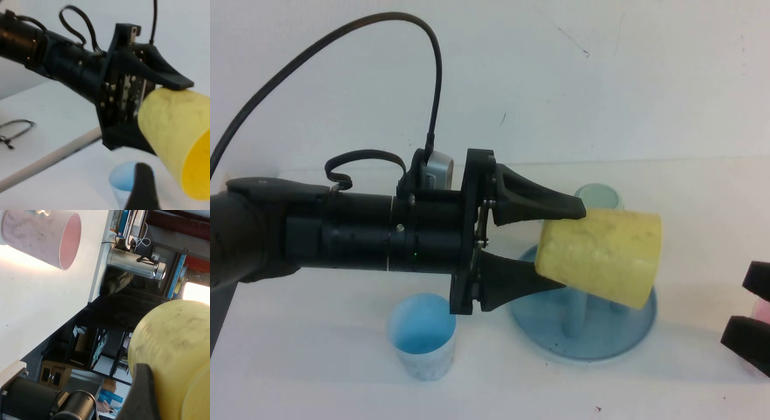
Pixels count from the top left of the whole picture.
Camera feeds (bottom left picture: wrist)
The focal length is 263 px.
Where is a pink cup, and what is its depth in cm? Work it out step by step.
Position in the image: (44, 233)
Opposite edges: (1, 226), (79, 243)
Size in pixels = sqrt((79 - 1)^2 + (243 - 226)^2) = 80 px
True size: about 10.1 cm
Depth = focal length * true size / size in pixels = 263 * 10.1 / 80 = 33.2 cm
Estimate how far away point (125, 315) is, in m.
1.582
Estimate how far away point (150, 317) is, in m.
0.155
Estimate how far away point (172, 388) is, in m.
0.099
